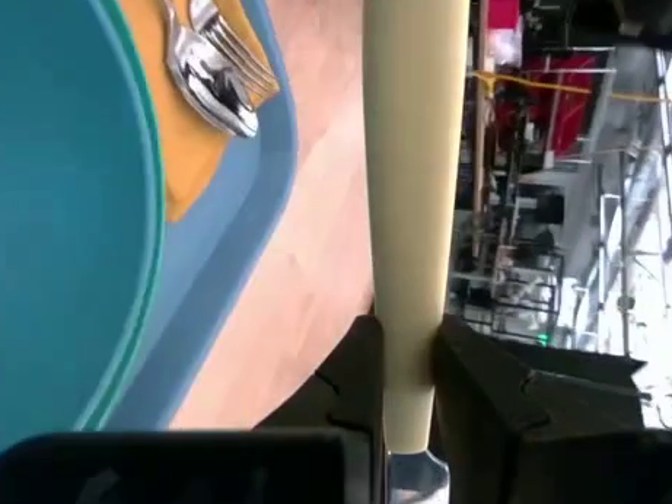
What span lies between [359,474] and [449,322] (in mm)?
54

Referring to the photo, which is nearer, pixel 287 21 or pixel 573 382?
pixel 287 21

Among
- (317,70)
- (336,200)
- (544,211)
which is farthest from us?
(544,211)

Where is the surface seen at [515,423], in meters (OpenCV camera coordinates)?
(0.023, 0.022, 0.059)

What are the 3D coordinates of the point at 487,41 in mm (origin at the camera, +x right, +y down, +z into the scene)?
(679, -940, 2058)

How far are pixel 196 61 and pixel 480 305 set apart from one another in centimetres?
456.2

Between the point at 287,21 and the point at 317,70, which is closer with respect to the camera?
the point at 287,21

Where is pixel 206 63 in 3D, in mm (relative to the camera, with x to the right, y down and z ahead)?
(-68, -99, 249)

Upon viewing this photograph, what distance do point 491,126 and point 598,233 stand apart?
2164mm

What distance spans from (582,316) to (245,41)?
4514mm

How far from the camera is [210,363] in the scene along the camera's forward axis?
32.2cm

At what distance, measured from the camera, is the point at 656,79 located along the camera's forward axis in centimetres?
416.1

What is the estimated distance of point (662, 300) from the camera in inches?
148.28

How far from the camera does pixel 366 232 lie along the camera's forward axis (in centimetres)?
60.3

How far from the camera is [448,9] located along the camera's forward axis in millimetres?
70

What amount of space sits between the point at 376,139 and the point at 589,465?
0.180 feet

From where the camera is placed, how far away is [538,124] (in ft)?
13.095

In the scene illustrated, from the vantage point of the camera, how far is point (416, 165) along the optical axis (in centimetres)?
7.9

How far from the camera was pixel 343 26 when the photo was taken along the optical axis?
45.2 centimetres

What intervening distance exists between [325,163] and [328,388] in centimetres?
40.0

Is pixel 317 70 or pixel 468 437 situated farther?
pixel 317 70

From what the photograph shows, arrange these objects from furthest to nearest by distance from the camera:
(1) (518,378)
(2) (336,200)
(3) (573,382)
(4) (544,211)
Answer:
(4) (544,211)
(3) (573,382)
(2) (336,200)
(1) (518,378)

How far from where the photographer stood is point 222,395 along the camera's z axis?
1.117ft
